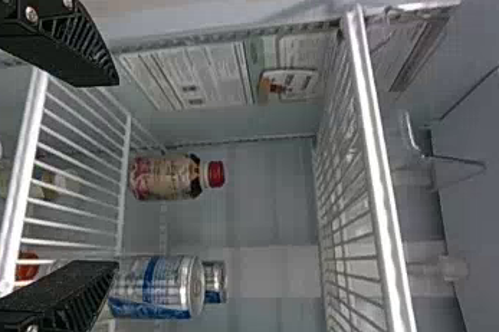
How long is the bottle in actual size? (Unit: inches) Answer: ~5.2 inches
Set the gripper width for the bottle: how wide is it? (Unit: inches) Answer: ~2.4 inches
Where along the depth axis is the bottle, counting from the camera? (Unit: inches) Answer: ~16.7 inches
